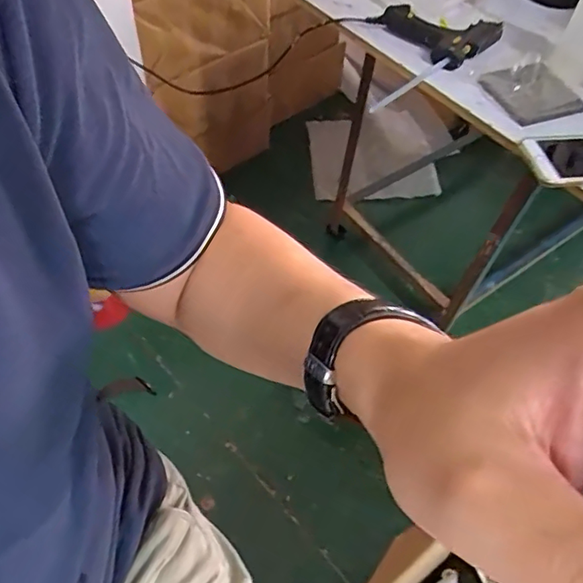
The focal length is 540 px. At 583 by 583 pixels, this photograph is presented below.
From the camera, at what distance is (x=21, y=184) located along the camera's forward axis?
0.673 ft

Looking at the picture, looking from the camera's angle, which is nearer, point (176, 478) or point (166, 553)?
point (166, 553)

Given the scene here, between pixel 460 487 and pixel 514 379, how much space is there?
3.1cm

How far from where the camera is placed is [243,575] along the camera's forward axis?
1.503 ft

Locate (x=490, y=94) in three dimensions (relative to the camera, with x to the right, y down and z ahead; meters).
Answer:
(0.248, -0.245, 0.677)

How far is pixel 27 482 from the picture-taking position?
0.258 metres

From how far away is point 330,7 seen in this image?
2.549ft

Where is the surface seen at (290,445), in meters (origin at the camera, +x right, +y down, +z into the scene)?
(-0.003, 0.321, 1.122)

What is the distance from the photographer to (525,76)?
2.398 feet

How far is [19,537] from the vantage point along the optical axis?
0.262 metres

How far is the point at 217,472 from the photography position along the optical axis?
1085 millimetres

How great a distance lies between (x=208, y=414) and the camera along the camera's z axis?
114.6 cm

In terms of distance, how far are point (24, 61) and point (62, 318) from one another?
0.115 metres

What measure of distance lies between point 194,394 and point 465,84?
2.657ft

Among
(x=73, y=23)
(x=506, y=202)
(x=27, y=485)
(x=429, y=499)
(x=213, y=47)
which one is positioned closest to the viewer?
(x=429, y=499)

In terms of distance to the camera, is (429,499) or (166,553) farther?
(166,553)

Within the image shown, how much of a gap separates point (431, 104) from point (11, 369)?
164.0 centimetres

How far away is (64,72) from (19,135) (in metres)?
0.037

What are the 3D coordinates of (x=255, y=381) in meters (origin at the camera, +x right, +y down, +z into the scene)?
(-0.081, 0.204, 1.220)

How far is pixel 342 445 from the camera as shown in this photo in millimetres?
1121

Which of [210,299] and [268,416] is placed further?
[268,416]

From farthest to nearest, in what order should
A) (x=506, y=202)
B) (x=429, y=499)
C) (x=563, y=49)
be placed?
(x=506, y=202) → (x=563, y=49) → (x=429, y=499)

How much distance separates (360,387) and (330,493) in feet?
3.060
